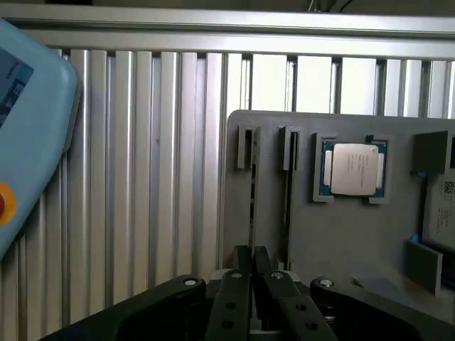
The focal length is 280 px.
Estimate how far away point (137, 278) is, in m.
0.253
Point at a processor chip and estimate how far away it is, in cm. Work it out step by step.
Pixel: (354, 174)
Edges: (354, 195), (355, 144)
Size in pixels = sqrt((355 - 354)^2 + (195 - 144)^2) = 51 px
True size: about 4.2 cm
Depth = focal length * true size / size in pixels = 280 * 4.2 / 51 = 23.1 cm
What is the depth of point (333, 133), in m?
0.231
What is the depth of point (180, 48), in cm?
24.7
